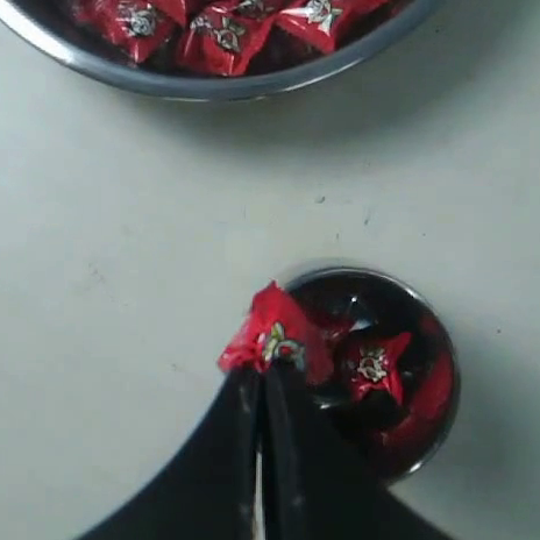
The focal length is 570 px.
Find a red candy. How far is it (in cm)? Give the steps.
Pixel: (220, 41)
Edge pixels: (191, 24), (260, 47)
Apparent size = √((260 - 191)² + (47 - 24)²) = 73 px
Actual size ≈ 2.9 cm
Distance = focal length · actual size / apparent size = 570 · 2.9 / 73 = 22.6 cm
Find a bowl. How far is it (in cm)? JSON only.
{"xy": [37, 20], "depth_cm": 21.8}
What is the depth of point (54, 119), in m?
0.255
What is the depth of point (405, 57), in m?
0.249
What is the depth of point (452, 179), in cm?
24.6
